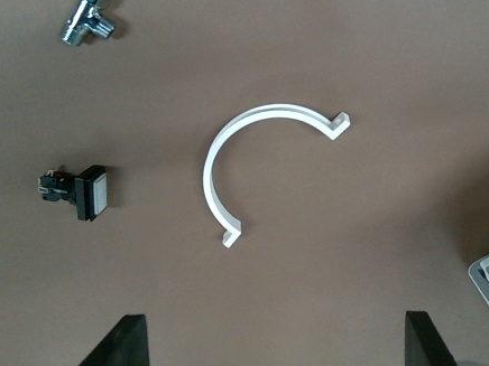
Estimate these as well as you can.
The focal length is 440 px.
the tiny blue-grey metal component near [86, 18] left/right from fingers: 7.3 inches to the left
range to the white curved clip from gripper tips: 11.8 inches
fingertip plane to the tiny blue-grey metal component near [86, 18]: 9.2 inches
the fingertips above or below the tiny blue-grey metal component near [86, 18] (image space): below
